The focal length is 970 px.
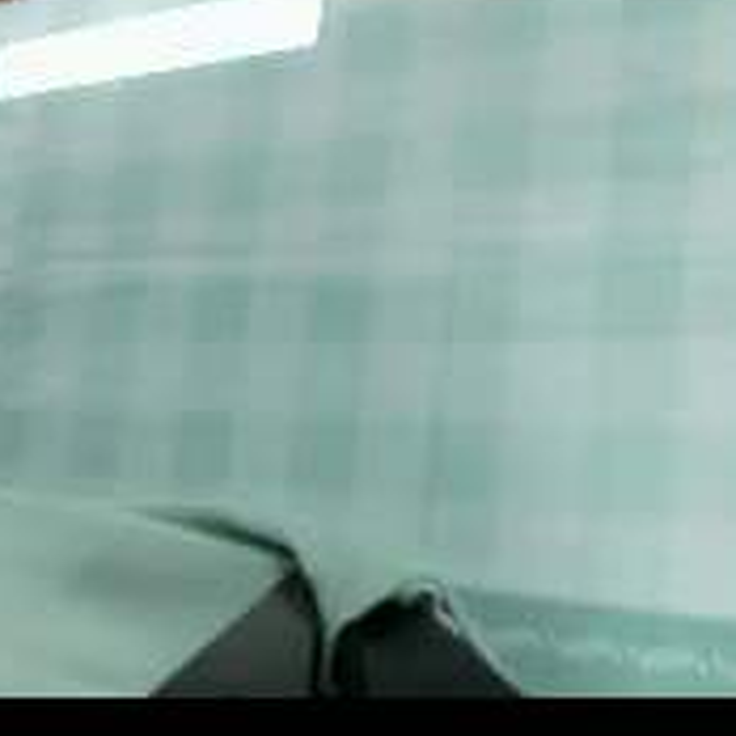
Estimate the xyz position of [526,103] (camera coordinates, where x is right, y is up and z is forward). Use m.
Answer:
(0.083, 0.140, 0.521)

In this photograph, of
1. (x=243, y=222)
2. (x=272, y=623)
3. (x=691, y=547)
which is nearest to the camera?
(x=272, y=623)

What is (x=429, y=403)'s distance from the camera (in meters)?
0.499

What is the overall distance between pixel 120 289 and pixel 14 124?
0.166 m

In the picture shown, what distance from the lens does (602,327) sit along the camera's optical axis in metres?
0.472

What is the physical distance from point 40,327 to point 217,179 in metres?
0.153

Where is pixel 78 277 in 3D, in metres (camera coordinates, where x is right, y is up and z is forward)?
(-0.186, 0.059, 0.617)

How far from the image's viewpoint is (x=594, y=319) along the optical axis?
1.559ft

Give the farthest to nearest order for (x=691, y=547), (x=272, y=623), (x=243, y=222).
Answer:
(x=243, y=222) > (x=691, y=547) > (x=272, y=623)

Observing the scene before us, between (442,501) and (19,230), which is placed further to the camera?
(19,230)

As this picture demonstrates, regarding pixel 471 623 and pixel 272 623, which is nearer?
pixel 272 623

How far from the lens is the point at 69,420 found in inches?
23.34

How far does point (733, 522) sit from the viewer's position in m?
0.424

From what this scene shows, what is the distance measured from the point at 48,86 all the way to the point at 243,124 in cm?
16.8

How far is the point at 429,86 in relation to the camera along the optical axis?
1.794ft

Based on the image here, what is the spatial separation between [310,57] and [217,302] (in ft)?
0.512

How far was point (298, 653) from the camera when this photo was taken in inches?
5.74

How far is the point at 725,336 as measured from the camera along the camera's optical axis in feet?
1.473

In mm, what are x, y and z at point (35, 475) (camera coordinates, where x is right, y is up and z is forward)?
(-207, -67, 594)

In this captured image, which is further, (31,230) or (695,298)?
(31,230)

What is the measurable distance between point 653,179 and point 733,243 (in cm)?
5.1

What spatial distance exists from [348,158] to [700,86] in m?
0.188

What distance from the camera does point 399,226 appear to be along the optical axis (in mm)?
533
